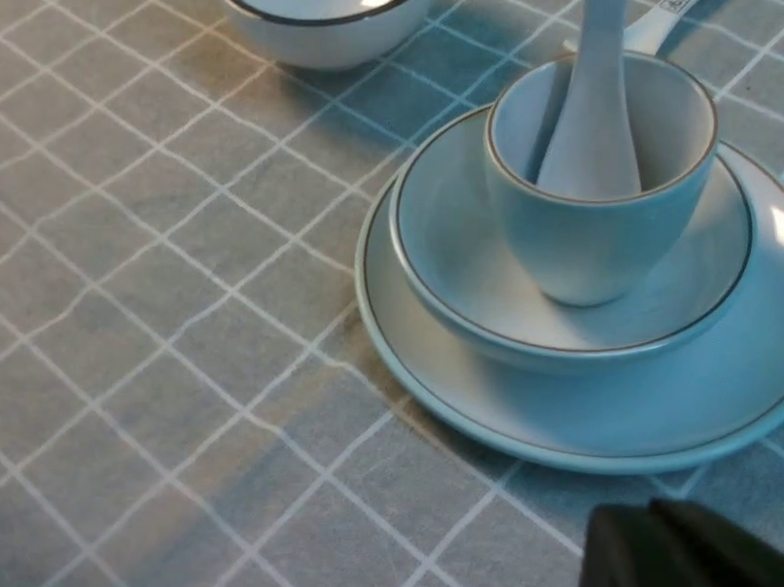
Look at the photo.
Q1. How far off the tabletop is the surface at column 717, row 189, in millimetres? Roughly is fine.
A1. Its height is 53 millimetres.

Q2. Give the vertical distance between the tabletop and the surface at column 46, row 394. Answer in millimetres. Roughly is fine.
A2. It's 0 millimetres up.

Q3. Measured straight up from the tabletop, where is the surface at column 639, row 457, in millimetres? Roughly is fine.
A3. Its height is 18 millimetres.

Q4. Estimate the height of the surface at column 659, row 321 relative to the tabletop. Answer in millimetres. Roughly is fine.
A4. Its height is 32 millimetres.

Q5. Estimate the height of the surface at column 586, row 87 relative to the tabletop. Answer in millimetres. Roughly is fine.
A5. Its height is 88 millimetres.

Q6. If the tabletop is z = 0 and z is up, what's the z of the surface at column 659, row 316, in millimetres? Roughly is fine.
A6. Its height is 31 millimetres.

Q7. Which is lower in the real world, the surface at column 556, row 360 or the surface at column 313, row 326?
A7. It's the surface at column 313, row 326.

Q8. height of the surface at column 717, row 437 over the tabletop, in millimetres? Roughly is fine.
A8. Its height is 18 millimetres.

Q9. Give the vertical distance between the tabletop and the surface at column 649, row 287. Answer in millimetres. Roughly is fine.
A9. Its height is 27 millimetres.

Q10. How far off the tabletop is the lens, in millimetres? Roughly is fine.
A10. It's 299 millimetres up.

